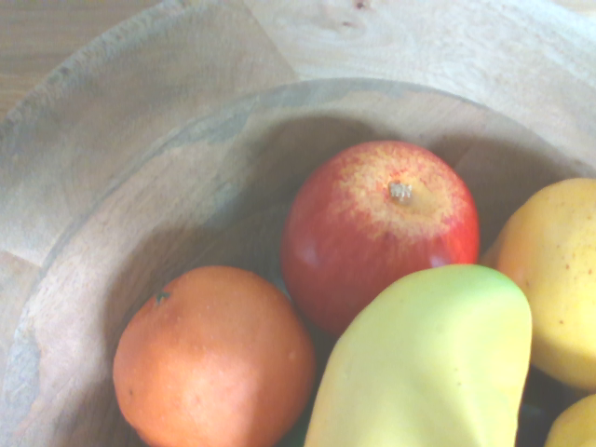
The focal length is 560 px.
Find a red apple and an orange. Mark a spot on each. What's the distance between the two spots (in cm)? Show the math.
Red apple: at (377, 228), depth ≈ 19.5 cm
Orange: at (215, 358), depth ≈ 19.1 cm
Gap across the image ≈ 7.0 cm
Depth gap = 19.5 - 19.1 = 0.4 cm
Straight-line distance = sqrt(gap across the image^2 + depth gap^2) = sqrt(7.0^2 + 0.4^2) = 7.0 cm
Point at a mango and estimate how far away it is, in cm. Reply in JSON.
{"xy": [428, 364], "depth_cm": 15.0}
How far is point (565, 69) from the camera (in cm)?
21.3
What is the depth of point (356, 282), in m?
0.197
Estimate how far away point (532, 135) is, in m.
0.230
